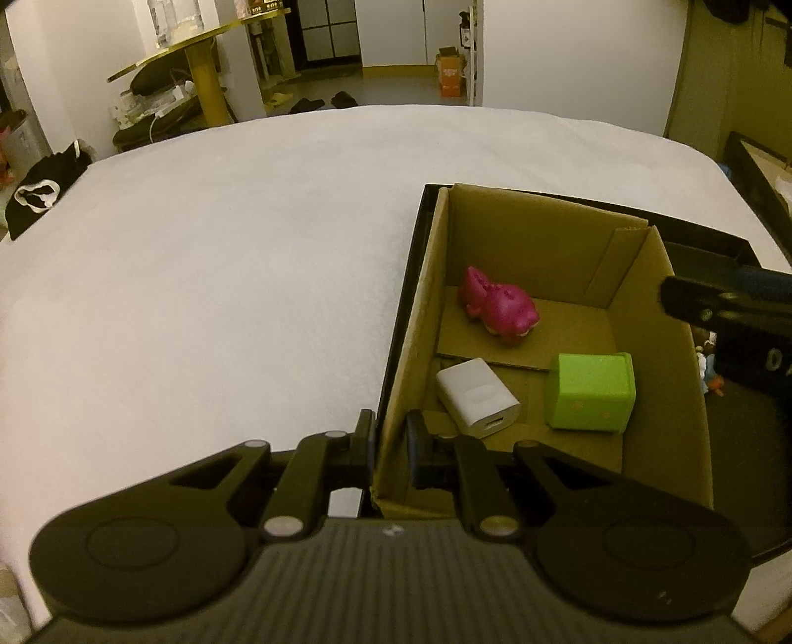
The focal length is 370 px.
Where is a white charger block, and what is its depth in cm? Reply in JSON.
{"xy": [477, 396], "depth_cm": 20.7}
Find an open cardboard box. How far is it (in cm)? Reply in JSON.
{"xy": [425, 306], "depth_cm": 17.4}
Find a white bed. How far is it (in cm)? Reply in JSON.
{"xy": [197, 247], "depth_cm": 37.9}
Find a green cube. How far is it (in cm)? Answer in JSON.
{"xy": [589, 393], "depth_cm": 18.3}
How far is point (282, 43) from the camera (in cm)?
225.5
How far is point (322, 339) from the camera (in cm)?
28.4
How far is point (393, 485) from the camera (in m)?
0.142
